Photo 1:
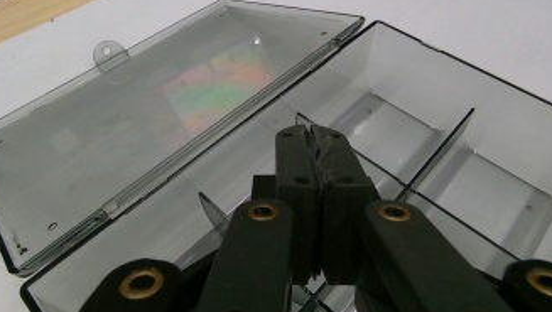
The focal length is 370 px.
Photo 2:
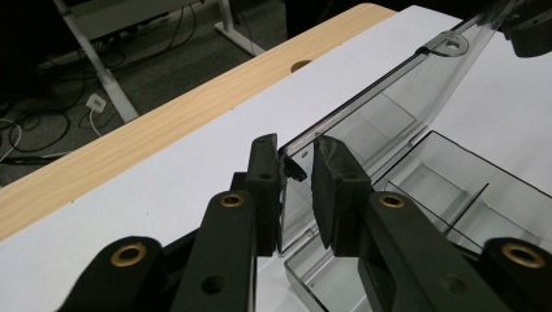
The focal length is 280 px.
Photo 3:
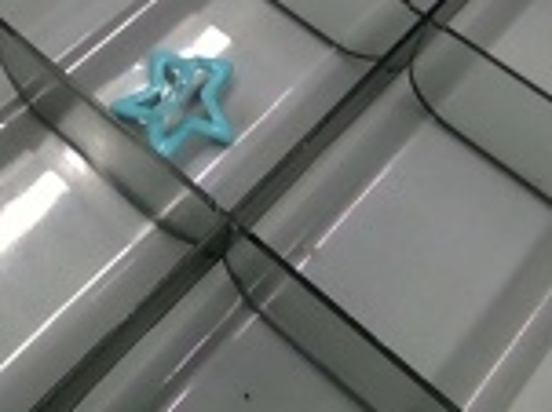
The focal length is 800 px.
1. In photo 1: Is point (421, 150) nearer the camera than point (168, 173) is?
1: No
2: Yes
1
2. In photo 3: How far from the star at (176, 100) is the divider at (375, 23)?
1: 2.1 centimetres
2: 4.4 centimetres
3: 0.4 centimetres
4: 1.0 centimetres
2
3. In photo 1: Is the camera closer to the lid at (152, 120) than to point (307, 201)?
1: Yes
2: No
2
